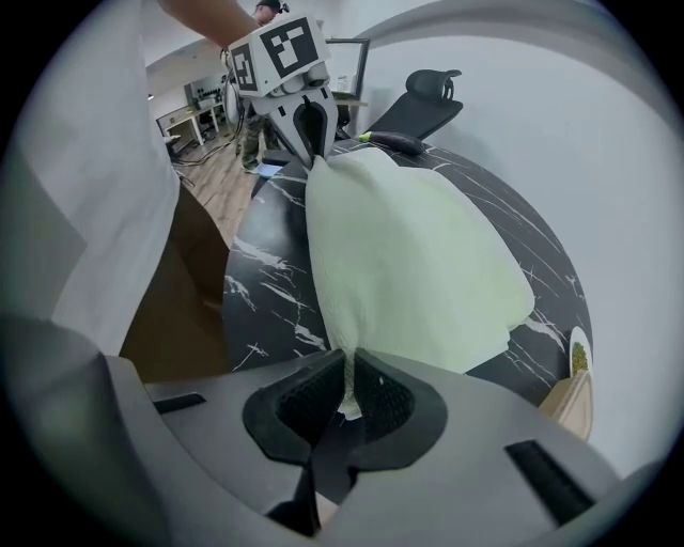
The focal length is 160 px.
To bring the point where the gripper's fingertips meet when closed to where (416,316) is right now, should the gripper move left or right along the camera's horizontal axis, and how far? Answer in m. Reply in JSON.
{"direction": "right", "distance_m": 0.068}

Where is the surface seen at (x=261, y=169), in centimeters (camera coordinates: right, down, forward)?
(-38.9, -46.1, 60.7)

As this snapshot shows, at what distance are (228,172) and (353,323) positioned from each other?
234.9 centimetres

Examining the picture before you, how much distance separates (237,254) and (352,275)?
124 millimetres

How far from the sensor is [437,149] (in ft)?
1.341

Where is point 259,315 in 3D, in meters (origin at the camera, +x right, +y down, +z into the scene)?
(-0.075, 0.038, 0.125)

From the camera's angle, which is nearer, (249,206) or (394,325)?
(394,325)

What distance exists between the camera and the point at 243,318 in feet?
0.400

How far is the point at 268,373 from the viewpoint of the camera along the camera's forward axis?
65 millimetres

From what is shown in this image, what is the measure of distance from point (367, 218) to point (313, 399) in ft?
0.518

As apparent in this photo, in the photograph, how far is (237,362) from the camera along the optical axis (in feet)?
0.341

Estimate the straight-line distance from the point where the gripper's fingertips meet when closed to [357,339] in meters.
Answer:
0.020

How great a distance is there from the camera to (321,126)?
183 mm

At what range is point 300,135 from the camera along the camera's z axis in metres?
0.173

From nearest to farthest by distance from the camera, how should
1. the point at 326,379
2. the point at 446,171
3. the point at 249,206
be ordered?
the point at 326,379 → the point at 249,206 → the point at 446,171

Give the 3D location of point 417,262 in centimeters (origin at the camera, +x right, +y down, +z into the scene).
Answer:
(6.8, -0.9, 15.0)

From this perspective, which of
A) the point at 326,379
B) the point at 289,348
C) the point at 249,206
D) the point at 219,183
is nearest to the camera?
the point at 326,379

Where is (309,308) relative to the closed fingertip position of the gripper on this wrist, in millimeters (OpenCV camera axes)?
(-25, -22, 26)

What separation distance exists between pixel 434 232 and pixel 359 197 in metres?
0.096

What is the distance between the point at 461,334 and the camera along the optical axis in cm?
13.1

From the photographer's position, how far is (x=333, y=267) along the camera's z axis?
140mm

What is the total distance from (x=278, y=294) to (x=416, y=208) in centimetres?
18.5

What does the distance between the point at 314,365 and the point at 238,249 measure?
0.481 ft

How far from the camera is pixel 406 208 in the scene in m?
0.182

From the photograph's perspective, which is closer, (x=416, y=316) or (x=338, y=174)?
(x=416, y=316)

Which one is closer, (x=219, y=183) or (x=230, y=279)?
(x=230, y=279)

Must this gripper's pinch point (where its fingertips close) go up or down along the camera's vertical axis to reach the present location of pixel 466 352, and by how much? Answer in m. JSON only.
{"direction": "down", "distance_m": 0.026}
